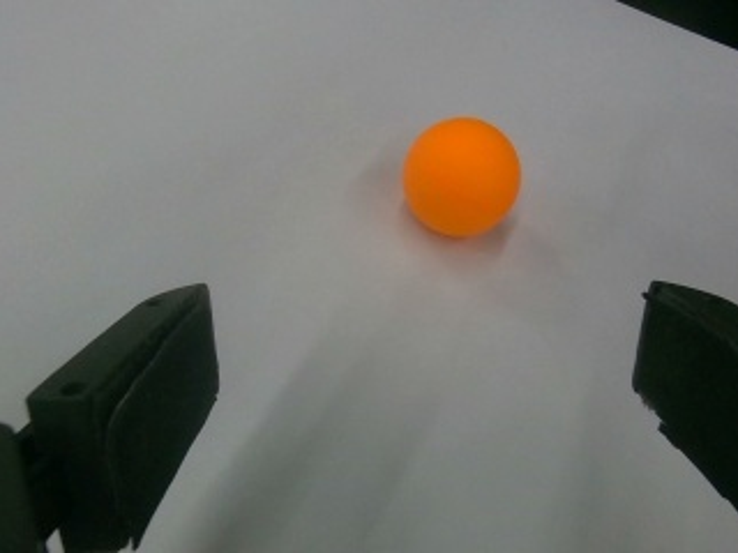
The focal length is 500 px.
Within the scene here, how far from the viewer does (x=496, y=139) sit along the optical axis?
15.8 centimetres

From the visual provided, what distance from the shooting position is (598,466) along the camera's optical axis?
14.2 cm

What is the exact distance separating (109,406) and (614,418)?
143 millimetres

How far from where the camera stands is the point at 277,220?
6.87 inches

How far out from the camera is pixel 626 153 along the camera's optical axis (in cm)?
22.4

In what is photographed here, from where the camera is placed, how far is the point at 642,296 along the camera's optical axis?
0.583 ft

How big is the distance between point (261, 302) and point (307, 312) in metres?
0.015

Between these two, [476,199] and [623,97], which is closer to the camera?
[476,199]

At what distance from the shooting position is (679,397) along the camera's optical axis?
2.98 inches

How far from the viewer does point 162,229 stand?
0.166 m

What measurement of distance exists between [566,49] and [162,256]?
0.763 feet

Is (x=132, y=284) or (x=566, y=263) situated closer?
(x=132, y=284)

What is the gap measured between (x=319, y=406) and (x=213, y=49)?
0.555 feet

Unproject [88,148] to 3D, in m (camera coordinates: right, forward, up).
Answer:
(-0.100, 0.180, 0.046)

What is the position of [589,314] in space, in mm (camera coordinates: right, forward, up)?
(76, 171, -13)

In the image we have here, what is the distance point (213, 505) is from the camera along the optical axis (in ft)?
0.403

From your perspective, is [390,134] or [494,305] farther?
[390,134]

